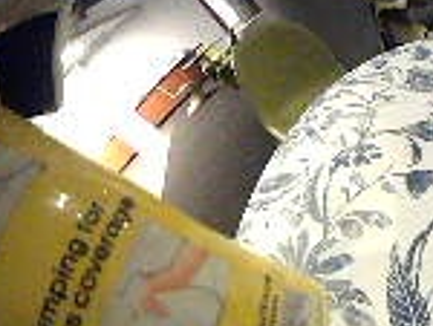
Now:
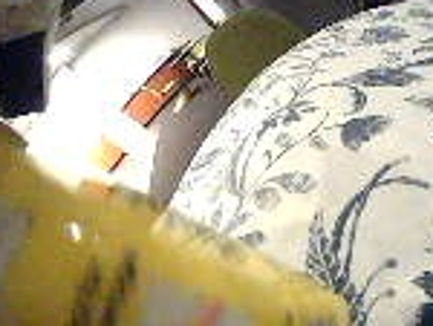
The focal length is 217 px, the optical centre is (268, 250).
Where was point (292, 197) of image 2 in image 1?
[373, 230]
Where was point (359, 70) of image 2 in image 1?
[413, 121]
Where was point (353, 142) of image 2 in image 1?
[415, 191]
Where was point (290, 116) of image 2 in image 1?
[359, 158]
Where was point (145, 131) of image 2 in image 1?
[157, 131]
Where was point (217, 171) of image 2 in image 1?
[295, 197]
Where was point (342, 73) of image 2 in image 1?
[399, 121]
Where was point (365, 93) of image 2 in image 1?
[420, 146]
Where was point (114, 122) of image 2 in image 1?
[126, 122]
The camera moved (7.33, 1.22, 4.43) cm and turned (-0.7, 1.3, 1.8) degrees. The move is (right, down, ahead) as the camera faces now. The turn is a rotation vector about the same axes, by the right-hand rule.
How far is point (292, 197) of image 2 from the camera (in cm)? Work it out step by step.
Match in image 1: (373, 230)
Lens distortion: too large to triangulate
Estimated depth ~ 14.3 cm
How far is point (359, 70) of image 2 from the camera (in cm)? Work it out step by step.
Match in image 1: (413, 121)
Lens distortion: too large to triangulate
Estimated depth ~ 16.2 cm
